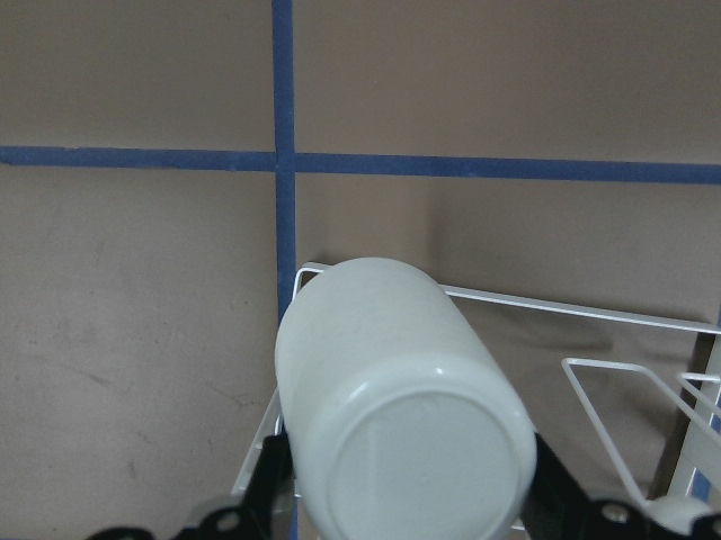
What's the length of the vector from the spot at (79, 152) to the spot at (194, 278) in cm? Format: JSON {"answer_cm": 9}
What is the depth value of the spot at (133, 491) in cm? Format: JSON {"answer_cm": 31}
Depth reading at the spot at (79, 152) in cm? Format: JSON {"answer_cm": 27}
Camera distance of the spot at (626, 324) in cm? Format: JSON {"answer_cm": 28}
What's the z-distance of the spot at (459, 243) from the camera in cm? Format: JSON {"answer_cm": 27}
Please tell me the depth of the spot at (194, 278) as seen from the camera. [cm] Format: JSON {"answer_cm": 28}
